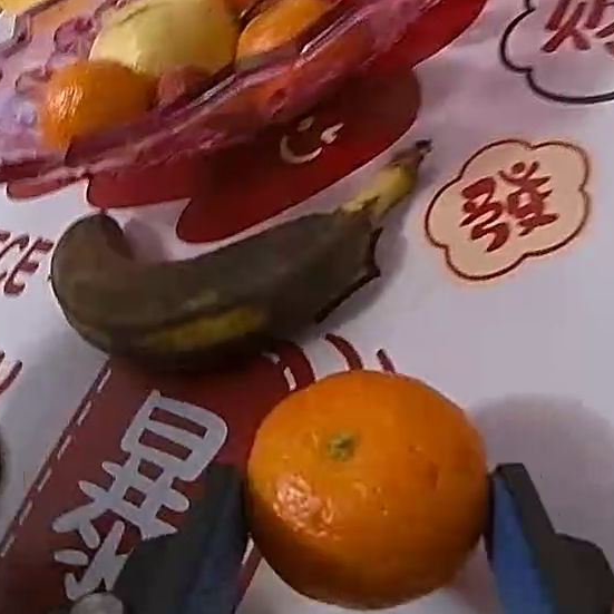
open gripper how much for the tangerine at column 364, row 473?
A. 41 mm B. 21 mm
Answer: A. 41 mm
